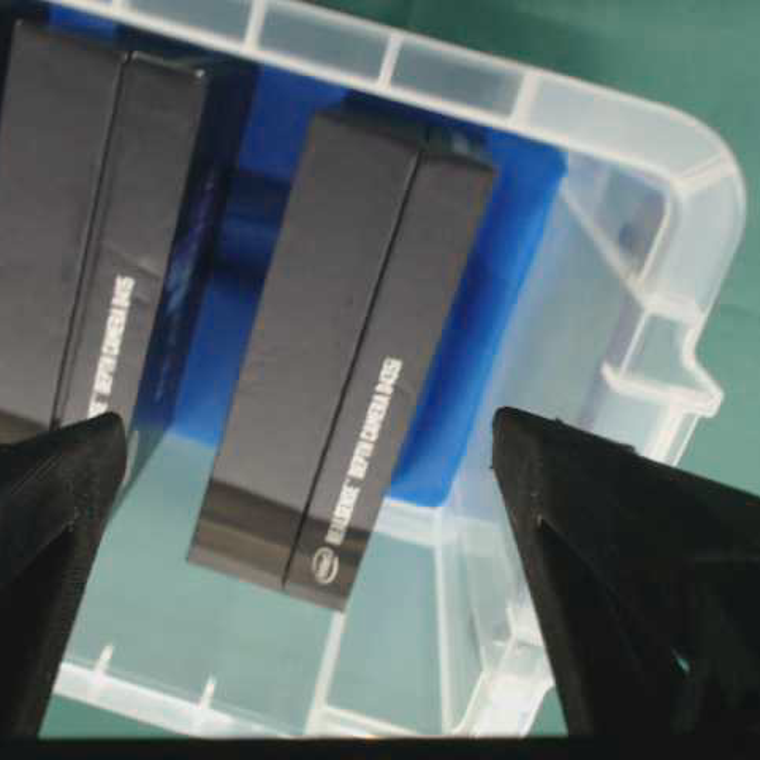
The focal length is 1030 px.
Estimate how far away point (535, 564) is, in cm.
13.7
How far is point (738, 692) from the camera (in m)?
0.08
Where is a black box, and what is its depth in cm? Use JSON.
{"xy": [355, 170], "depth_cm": 27.7}
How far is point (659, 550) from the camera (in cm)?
9.7
